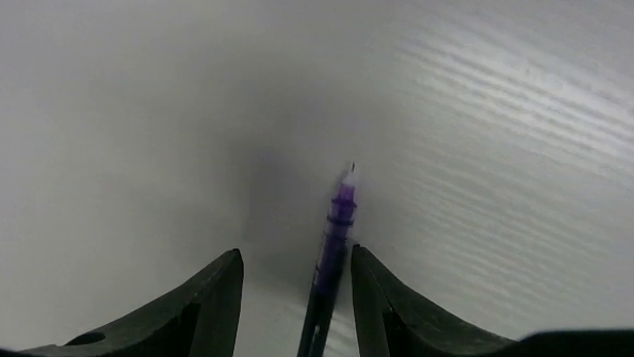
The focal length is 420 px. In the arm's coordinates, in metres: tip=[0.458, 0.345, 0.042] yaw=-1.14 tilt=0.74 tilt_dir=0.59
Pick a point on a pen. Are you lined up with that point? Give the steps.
Pen: pixel (341, 214)
Where the gripper would land if lowered straight down: (299, 252)
Offset right in the image: about 0.016 m
Offset up in the image: about 0.015 m
Image right, in the arm's axes = (cos(yaw), sin(yaw)) = (cos(-1.14), sin(-1.14)) = (0.418, -0.909)
Image up, in the arm's axes = (-sin(yaw), cos(yaw)) = (0.909, 0.418)
Move = offset right * image right + offset up * image up = 0.016 * (0.418, -0.909) + 0.015 * (0.909, 0.418) = (0.020, -0.008) m
Target = tip + move = (0.458, 0.345) + (0.020, -0.008) = (0.478, 0.337) m
Distance to move = sqrt(0.020^2 + (-0.008)^2) = 0.022 m
Lined up (within 0.02 m)? 0.022 >= 0.02, so no
